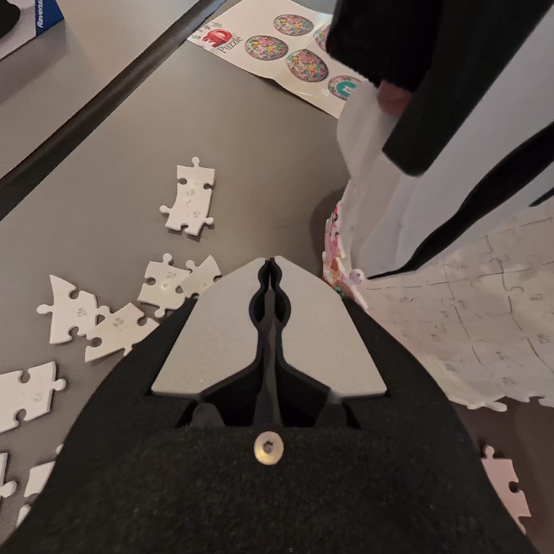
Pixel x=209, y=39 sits 25.3 centimeters from the camera.
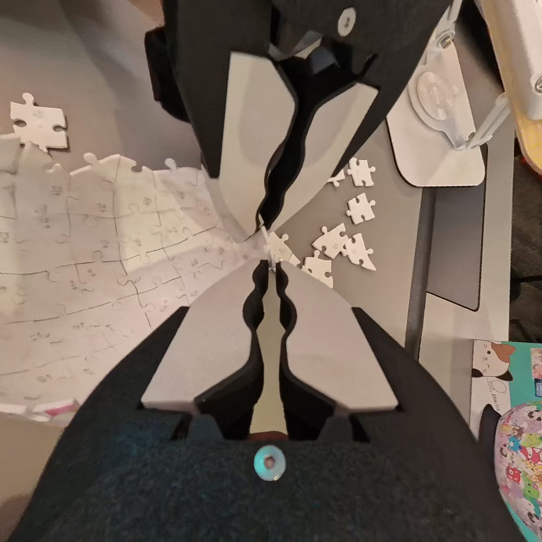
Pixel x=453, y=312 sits 30.1 centimeters from the camera.
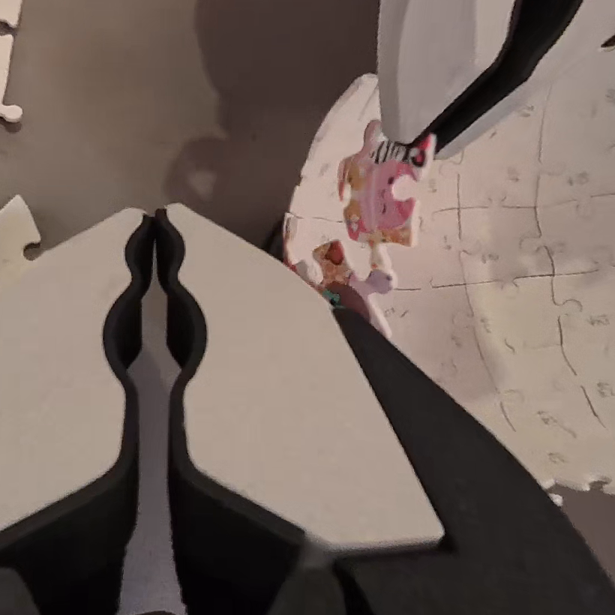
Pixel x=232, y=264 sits 10.5 centimeters from the camera.
